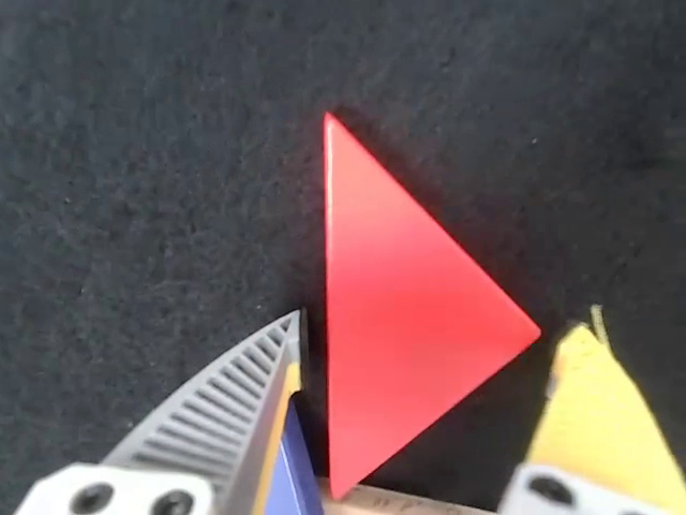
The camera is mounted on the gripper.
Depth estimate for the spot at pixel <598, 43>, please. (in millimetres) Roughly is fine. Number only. 100
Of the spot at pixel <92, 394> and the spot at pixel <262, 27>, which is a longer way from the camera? spot at pixel <92, 394>
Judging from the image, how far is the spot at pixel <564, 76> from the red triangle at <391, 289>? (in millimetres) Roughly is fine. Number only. 58
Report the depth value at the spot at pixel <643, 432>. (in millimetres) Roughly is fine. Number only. 85
